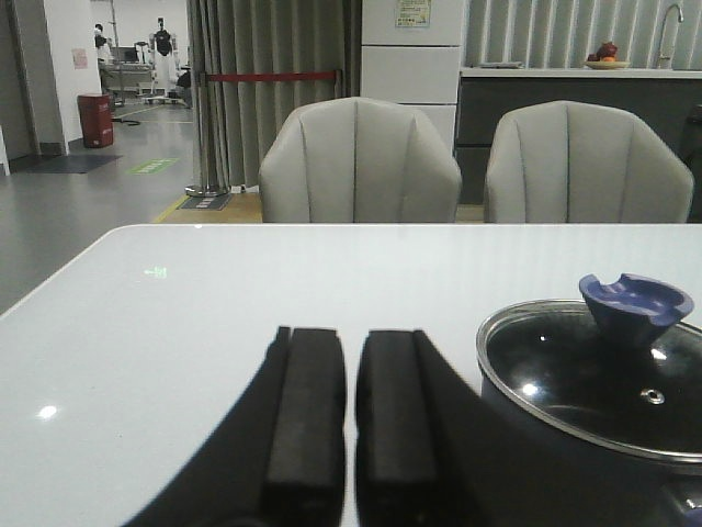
The estimated depth of pixel x=35, y=354 from the camera is 20.0 inches.
From the lens, pixel x=428, y=493 is about 3.0 inches away.
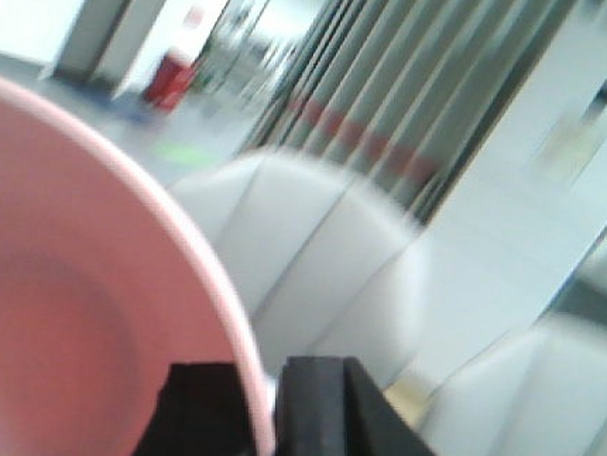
The estimated depth of pixel x=178, y=252 from the camera is 4.9 inches.
From the lens, pixel x=260, y=420 is about 3.9 inches away.
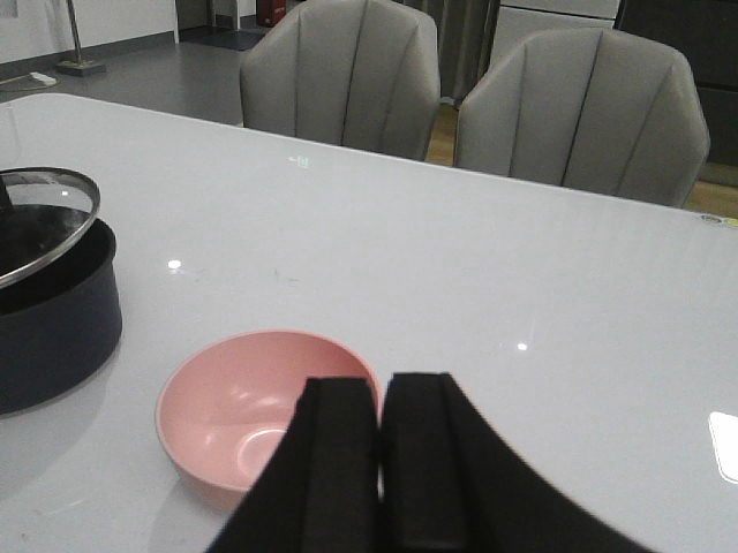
The estimated depth of pixel x=732, y=259 from the camera is 26.6 inches.
From the lens, pixel x=585, y=239 is about 27.5 inches away.
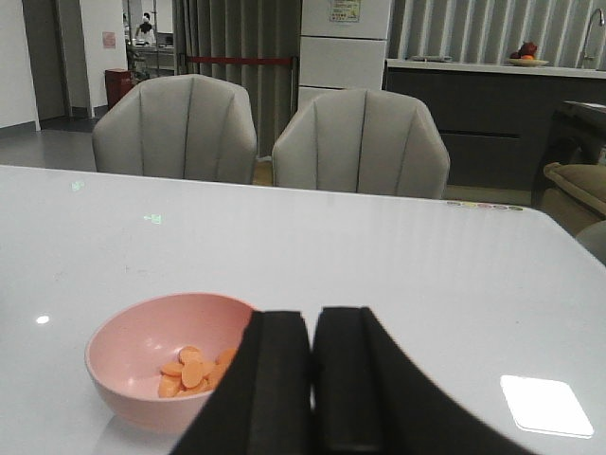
The estimated depth of pixel x=199, y=143 from the camera is 55.7 inches.
From the lens, pixel x=487, y=337 is about 18.8 inches away.
